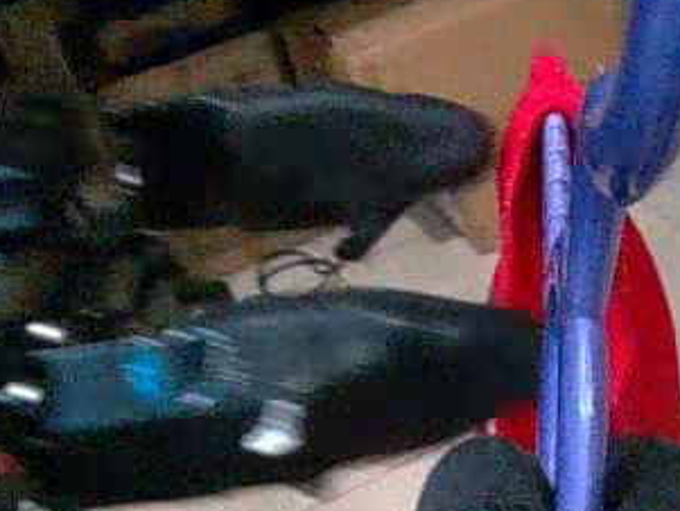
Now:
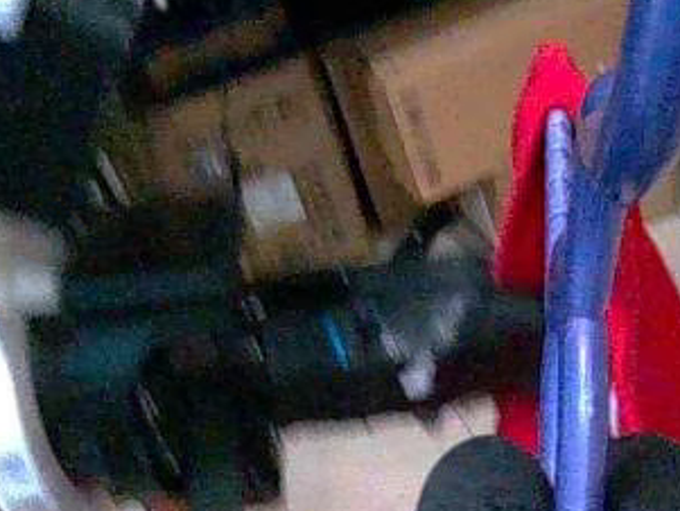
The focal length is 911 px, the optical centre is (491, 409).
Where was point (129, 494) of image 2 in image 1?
moved
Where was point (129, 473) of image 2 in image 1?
moved
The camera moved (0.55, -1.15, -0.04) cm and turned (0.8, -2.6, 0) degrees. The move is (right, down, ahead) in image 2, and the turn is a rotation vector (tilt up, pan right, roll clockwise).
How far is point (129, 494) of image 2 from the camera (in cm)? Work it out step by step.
Match in image 1: it moved, so can't triangulate
Depth by eye ~ 17.4 cm
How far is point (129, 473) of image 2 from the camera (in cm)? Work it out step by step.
Match in image 1: it moved, so can't triangulate
Depth by eye ~ 16.7 cm
